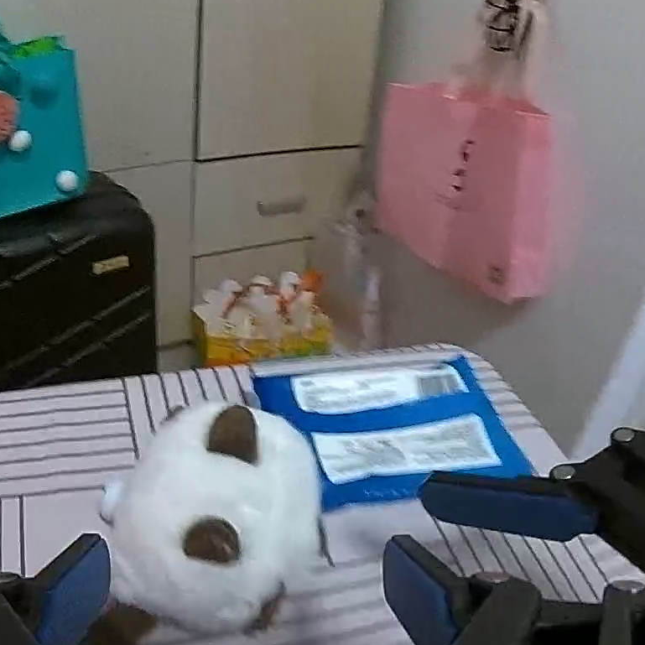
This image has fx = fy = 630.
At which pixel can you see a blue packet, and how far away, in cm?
column 396, row 420, 29.5 cm
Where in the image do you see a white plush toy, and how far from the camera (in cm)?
column 220, row 521, 18.9 cm
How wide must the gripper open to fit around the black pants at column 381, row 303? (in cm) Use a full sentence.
I'd need a view that shows the black pants, and this one doesn't.
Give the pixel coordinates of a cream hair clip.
I can't find the cream hair clip in this picture.
